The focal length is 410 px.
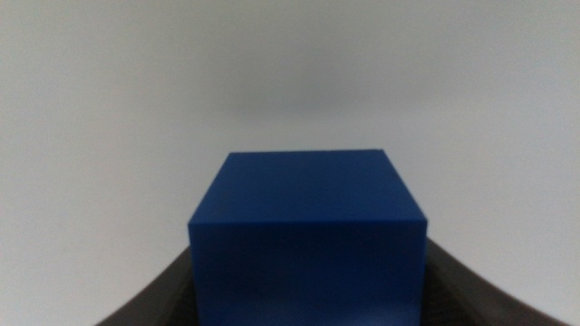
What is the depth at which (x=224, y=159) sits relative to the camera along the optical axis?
208mm

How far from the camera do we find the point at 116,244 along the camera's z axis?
0.732ft

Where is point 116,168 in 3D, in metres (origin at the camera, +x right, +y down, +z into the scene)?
(-0.092, 0.002, 0.214)

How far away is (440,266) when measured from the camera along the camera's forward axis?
0.297 feet

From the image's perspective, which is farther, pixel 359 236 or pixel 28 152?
pixel 28 152

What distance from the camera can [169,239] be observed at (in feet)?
0.724

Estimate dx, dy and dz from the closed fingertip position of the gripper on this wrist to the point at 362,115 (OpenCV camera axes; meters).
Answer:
(0.030, -0.053, 0.081)

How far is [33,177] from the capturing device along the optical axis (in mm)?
218

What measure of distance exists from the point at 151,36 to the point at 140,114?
0.126ft

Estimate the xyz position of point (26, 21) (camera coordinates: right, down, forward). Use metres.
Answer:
(-0.127, -0.068, 0.194)

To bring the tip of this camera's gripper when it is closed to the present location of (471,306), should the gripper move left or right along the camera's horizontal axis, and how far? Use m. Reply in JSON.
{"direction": "right", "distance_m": 0.028}

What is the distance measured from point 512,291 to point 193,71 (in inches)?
7.68

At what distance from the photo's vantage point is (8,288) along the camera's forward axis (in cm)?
23.4

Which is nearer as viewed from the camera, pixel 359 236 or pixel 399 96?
pixel 359 236

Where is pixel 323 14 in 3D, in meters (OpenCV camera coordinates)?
(0.013, -0.069, 0.188)

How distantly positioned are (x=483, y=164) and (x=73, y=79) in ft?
0.673

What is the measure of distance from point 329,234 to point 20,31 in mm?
192

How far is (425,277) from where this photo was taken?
0.091 meters

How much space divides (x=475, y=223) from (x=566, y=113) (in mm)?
67

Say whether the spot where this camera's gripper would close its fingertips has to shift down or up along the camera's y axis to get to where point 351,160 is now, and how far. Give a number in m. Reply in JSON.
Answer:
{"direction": "up", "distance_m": 0.030}

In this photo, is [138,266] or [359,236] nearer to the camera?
[359,236]

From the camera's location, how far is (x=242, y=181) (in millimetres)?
112

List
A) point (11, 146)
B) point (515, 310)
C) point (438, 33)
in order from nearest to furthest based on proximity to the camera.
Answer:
point (515, 310) < point (438, 33) < point (11, 146)

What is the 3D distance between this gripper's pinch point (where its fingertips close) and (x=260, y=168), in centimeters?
3.1

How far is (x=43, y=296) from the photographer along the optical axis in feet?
0.764

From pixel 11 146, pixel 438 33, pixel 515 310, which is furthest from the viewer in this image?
pixel 11 146

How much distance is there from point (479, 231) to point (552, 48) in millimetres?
93
